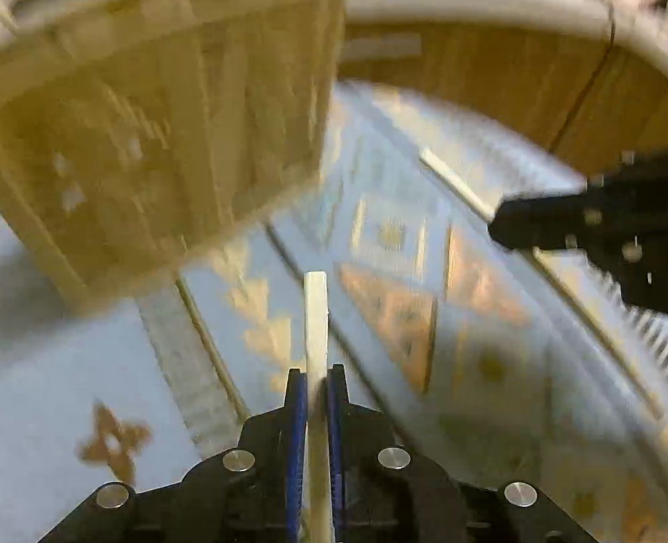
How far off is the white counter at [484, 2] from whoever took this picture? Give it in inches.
Its depth is about 15.5 in.
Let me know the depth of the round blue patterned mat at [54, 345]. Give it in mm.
The round blue patterned mat at [54, 345] sits about 185 mm away.
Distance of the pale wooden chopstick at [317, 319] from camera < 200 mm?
yes
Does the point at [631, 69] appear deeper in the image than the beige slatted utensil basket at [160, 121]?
yes
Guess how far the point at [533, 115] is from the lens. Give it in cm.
I'd estimate 68.9 cm.
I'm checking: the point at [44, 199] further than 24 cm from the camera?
no
